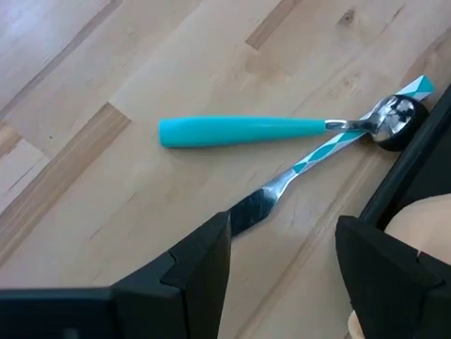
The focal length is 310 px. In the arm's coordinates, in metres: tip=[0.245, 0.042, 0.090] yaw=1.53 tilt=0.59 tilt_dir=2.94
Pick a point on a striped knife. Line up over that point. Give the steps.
Striped knife: pixel (258, 204)
Going straight down, the gripper lands at: (256, 234)
Gap right in the image ≈ 0.001 m
Gap up in the image ≈ 0.019 m
Image right, in the arm's axes = (cos(yaw), sin(yaw)) = (cos(1.53), sin(1.53)) = (0.041, 0.999)
Image up, in the arm's axes = (-sin(yaw), cos(yaw)) = (-0.999, 0.041)
Move = gap right · image right + gap up · image up = 0.001 · (0.041, 0.999) + 0.019 · (-0.999, 0.041) = (-0.019, 0.002) m
Goal = tip + move = (0.245, 0.042) + (-0.019, 0.002) = (0.226, 0.044) m
Length of the move = √((-0.019)² + 0.002²) = 0.019 m
Lined up already (within 0.02 m)? 0.019 < 0.02, so yes
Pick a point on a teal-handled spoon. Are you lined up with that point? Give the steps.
Teal-handled spoon: pixel (245, 131)
Going straight down, the gripper lands at: (256, 234)
Gap right in the image ≈ -0.009 m
Gap up in the image ≈ 0.067 m
Image right, in the arm's axes = (cos(yaw), sin(yaw)) = (cos(1.53), sin(1.53)) = (0.041, 0.999)
Image up, in the arm's axes = (-sin(yaw), cos(yaw)) = (-0.999, 0.041)
Move = gap right · image right + gap up · image up = -0.009 · (0.041, 0.999) + 0.067 · (-0.999, 0.041) = (-0.067, -0.006) m
Goal = tip + move = (0.245, 0.042) + (-0.067, -0.006) = (0.178, 0.036) m
Length of the move = √((-0.067)² + (-0.006)²) = 0.067 m
Lined up (within 0.02 m)? 0.067 ≥ 0.02, so no
